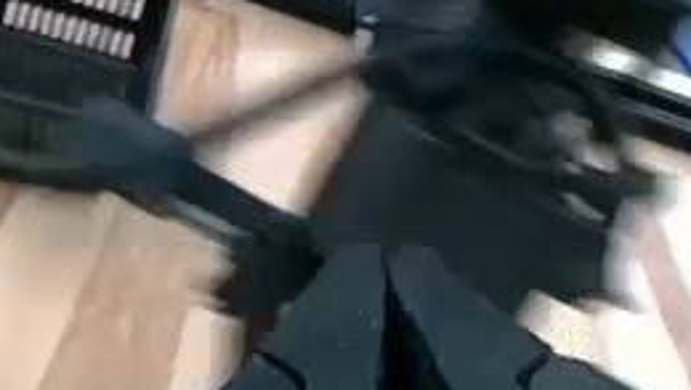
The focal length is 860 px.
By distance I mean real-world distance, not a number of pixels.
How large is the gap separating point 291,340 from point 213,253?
0.34 meters

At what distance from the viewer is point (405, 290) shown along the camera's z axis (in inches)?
3.58

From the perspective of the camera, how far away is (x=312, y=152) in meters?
0.52

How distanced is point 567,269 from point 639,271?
0.39 m

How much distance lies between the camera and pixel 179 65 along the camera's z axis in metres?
0.54

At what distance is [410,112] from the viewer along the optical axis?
22.7cm

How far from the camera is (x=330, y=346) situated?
3.03 inches

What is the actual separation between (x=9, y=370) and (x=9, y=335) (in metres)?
0.02

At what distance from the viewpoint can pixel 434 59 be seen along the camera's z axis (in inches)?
8.89

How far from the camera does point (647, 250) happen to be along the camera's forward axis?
56.9 cm

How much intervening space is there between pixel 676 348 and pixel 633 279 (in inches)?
2.11

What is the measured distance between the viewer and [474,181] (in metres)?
0.19

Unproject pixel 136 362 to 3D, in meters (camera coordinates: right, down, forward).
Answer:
(-0.083, 0.066, 0.345)

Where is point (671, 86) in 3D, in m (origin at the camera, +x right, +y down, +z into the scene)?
(0.288, -0.098, 0.781)

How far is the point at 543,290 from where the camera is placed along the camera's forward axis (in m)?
0.18

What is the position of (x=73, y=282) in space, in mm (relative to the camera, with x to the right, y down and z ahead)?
(-115, 37, 363)
